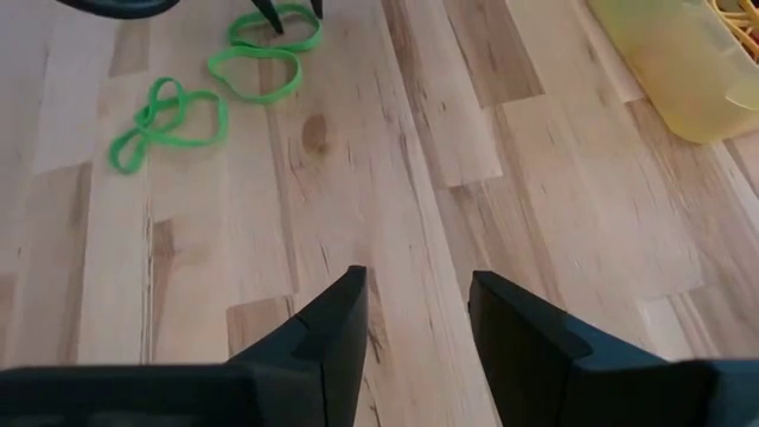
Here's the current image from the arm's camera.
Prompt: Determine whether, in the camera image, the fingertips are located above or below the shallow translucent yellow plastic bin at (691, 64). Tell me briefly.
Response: The fingertips appear below the shallow translucent yellow plastic bin at (691, 64) in the camera image.

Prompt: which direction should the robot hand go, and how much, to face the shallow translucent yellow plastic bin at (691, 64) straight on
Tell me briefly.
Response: That's 5.8 inches right and 2.4 inches up.

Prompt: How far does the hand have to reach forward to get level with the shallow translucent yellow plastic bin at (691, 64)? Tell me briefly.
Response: I'd say 4.7 inches.

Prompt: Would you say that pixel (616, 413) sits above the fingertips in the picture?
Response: No.

